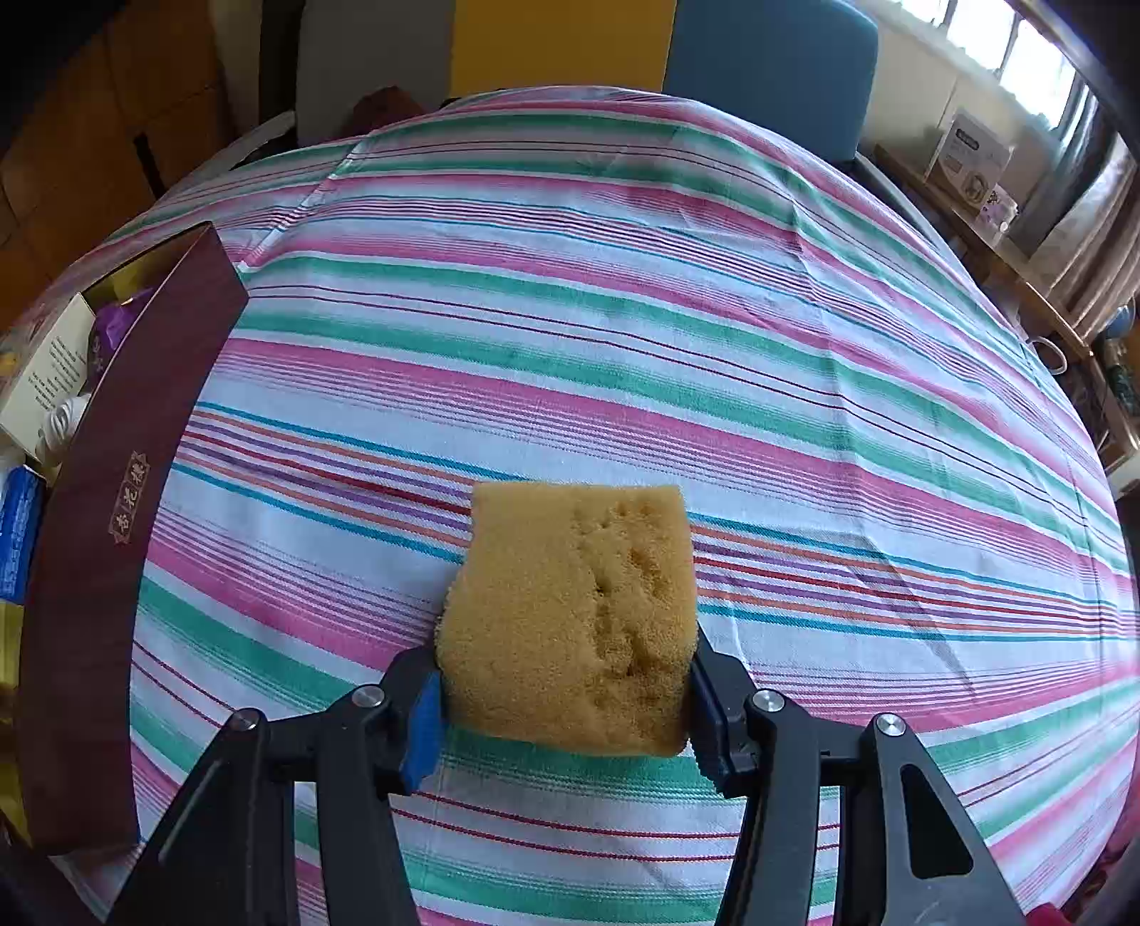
[request] Determine the physical width of the yellow sponge.
[reply] 58 mm.
[request] In this picture, how far from the camera is the striped bedsheet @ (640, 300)?
[reply] 187 mm.
[request] distance camera the yellow sponge
[reply] 94 mm.
